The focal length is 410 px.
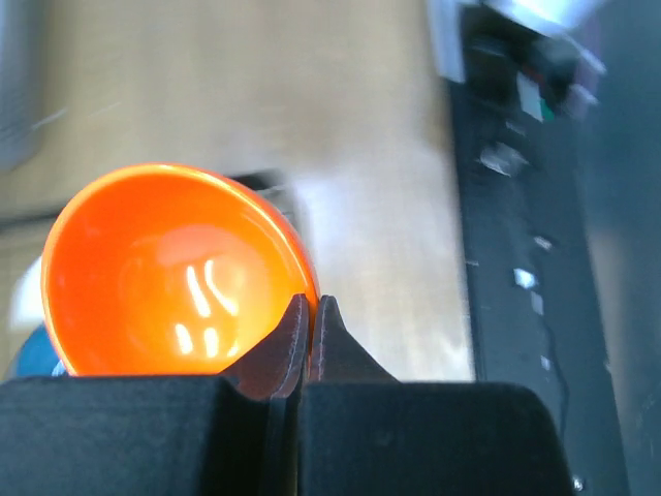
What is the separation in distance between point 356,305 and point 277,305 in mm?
278

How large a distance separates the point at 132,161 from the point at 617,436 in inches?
24.27

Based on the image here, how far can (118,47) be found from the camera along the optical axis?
0.52 meters

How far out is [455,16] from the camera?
47.0 centimetres

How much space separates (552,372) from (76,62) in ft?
2.23

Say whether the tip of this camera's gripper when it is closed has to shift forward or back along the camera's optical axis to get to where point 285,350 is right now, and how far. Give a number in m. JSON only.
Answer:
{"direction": "back", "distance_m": 0.057}

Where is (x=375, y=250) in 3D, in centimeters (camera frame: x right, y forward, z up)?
(4.7, 45.0, 0.3)

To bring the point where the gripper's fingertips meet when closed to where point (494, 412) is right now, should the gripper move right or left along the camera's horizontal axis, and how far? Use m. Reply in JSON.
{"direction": "right", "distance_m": 0.019}

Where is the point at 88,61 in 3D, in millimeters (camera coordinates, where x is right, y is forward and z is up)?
(-318, 519, 248)

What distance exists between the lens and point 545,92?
445mm

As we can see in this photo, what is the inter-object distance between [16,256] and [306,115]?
39.7 centimetres

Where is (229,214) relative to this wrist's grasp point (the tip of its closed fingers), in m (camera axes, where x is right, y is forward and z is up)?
(-0.035, 0.013, 0.034)

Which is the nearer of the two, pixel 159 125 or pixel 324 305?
pixel 324 305

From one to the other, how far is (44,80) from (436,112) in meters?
0.50

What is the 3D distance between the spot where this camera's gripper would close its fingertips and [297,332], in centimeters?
4.4

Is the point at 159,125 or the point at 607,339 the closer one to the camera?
the point at 607,339

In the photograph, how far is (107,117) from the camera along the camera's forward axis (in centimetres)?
50.6

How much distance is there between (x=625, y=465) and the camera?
39.8 cm

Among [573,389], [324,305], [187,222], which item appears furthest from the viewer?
[573,389]

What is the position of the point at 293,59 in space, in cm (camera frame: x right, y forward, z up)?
(-4.8, 48.7, 23.4)

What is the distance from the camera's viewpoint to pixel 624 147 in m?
0.43

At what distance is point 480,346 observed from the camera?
42.6cm

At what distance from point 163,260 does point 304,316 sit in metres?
0.09

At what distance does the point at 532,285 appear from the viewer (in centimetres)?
42.7

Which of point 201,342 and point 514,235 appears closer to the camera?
point 201,342

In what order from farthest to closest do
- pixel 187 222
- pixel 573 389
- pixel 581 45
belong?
pixel 581 45, pixel 573 389, pixel 187 222

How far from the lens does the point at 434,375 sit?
428 millimetres
